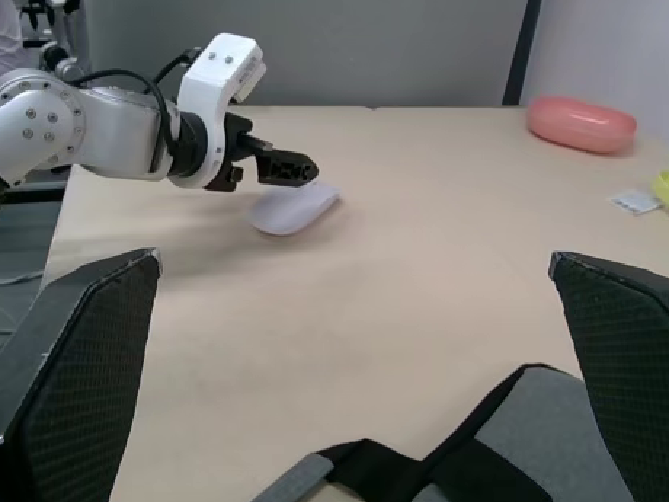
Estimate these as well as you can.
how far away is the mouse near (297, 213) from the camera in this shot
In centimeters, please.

Its depth is about 51.7 cm.

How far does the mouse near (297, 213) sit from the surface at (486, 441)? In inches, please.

I'd say 10.9 in.

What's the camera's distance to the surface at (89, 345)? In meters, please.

I'd estimate 0.072 m.

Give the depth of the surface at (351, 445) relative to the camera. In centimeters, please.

Roughly 31.9 cm.

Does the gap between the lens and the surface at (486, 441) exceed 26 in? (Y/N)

N.

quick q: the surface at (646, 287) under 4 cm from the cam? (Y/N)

N.

